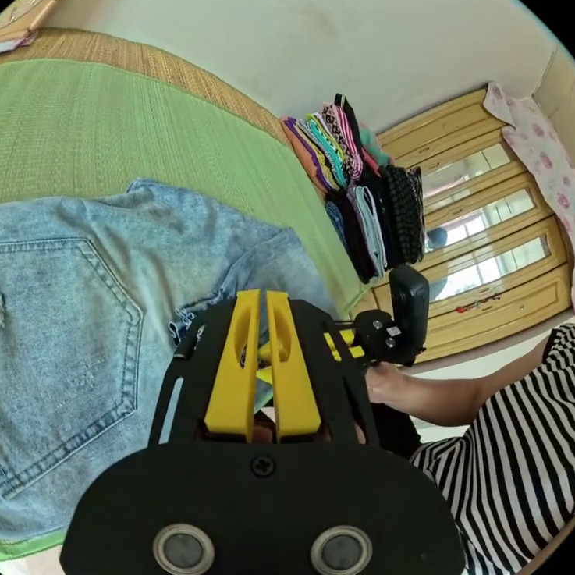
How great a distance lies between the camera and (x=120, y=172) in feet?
0.77

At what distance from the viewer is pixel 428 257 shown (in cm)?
157.6

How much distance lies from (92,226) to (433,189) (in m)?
1.97

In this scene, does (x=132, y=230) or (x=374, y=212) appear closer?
(x=132, y=230)

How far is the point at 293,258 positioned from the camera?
50.2 cm

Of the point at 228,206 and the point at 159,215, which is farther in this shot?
the point at 228,206

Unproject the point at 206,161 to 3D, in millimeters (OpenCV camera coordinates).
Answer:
(-164, -267, 401)

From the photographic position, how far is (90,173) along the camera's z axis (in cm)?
19.7

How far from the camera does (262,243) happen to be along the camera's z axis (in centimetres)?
43.4

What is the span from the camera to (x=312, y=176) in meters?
0.94

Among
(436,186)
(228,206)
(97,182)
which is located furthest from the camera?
(436,186)

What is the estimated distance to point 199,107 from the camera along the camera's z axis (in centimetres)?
45.1

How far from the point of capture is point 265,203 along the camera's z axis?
532 mm

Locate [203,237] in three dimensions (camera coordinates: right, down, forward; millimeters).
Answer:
(-127, -78, 316)

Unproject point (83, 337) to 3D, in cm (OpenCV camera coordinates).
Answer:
(-18.2, 4.3, 14.0)

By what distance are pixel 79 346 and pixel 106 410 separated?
63mm

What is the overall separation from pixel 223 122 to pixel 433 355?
2137 millimetres

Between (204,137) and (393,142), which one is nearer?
(204,137)

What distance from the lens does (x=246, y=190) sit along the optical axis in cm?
48.1

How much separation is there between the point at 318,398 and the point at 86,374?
20.0cm

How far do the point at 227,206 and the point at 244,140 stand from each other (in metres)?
0.36

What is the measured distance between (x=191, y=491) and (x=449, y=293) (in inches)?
79.40

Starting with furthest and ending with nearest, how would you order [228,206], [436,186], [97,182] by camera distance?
[436,186], [228,206], [97,182]
